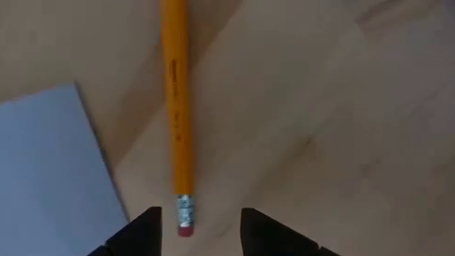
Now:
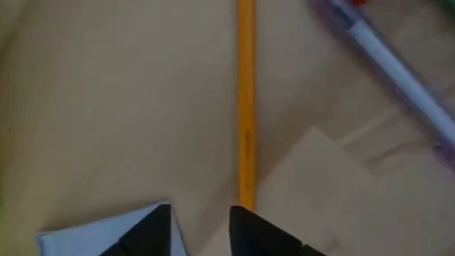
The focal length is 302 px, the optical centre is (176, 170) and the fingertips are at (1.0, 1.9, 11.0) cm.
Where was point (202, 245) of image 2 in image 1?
[126, 150]
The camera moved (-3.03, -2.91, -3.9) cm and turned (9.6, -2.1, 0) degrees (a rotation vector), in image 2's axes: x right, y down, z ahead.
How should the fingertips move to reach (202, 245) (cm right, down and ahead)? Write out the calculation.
Match in image 1: (126, 150)
Lens distortion: small
Without the rotation = (126, 150) rotated by (-9.6, 2.1, 0) degrees = (137, 201)
Parallax in x = 137 - 202 = -65 px
Pixels from centre = 137 - 176 = -39 px
Depth = (focal length * move right - pixels from centre * move ahead) / parallax = (302 * (-3.03) - (-39) * (-3.9)) / (-65) = (-915.06 - 152.1) / (-65) = -1067.16 / (-65) = 16.4 cm
Right of the camera = (x - centre x) * depth / focal length = (202 - 176) * 16.4 / 302 = 1.4 cm
Down from the camera = (y - centre y) * depth / focal length = (245 - 170) * 16.4 / 302 = 4.1 cm
Offset = (right, down, depth) - fingertips = (1.4, 4.1, 16.4) - (1.0, 1.9, 11.0) = (0.4, 2.2, 5.4) cm
Would closing now pinch that exact spot? no
